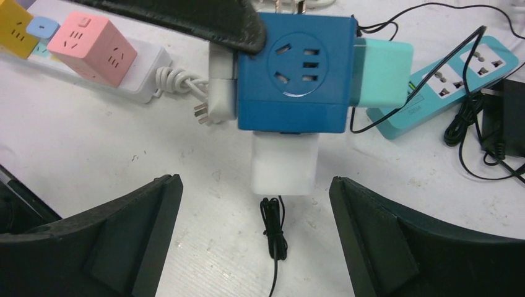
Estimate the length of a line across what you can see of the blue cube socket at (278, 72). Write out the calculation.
True size ~ 5.7 cm
Edges: (238, 70), (351, 77)
Size in pixels = sqrt((351 - 238)**2 + (77 - 70)**2) = 113 px
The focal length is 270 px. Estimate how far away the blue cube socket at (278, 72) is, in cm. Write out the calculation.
Depth = focal length * true size / size in pixels = 270 * 5.7 / 113 = 13.6 cm
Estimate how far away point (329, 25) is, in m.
0.131
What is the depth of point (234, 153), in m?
0.327
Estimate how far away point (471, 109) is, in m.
0.285
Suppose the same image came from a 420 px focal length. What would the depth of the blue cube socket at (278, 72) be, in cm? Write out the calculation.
Depth = focal length * true size / size in pixels = 420 * 5.7 / 113 = 21.2 cm
